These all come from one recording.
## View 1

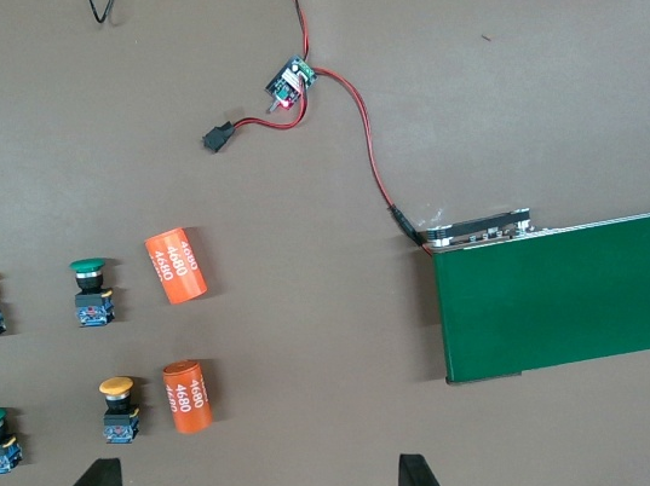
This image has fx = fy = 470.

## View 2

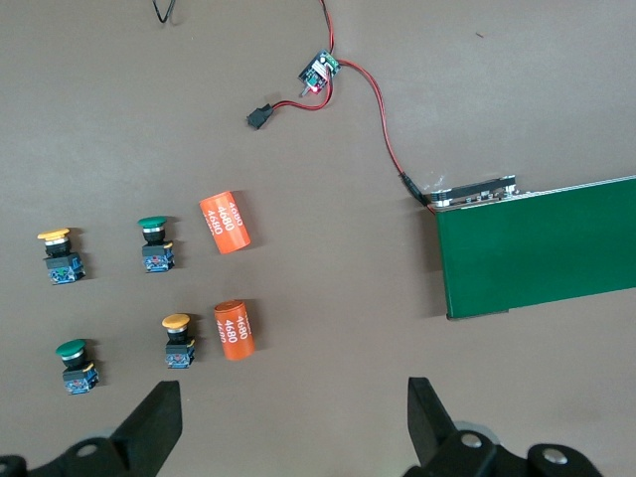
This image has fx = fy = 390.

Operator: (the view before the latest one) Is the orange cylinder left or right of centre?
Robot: left
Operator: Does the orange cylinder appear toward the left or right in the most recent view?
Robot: left
